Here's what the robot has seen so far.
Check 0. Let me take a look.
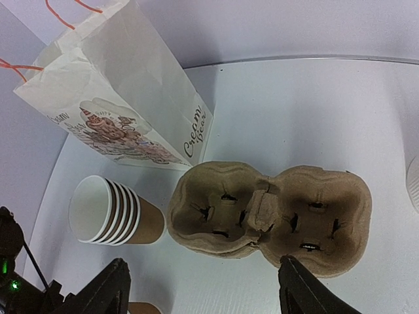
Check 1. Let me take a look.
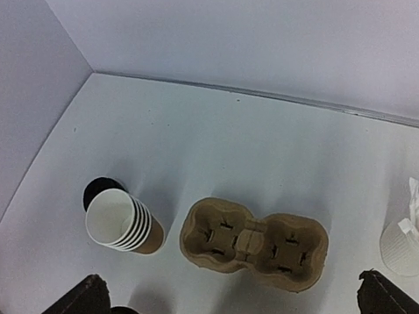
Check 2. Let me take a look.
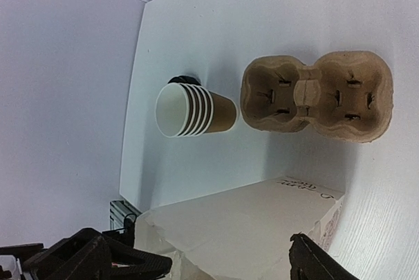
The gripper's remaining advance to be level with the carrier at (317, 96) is 19.3 centimeters.
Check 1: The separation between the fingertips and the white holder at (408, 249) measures 33.7 centimeters.
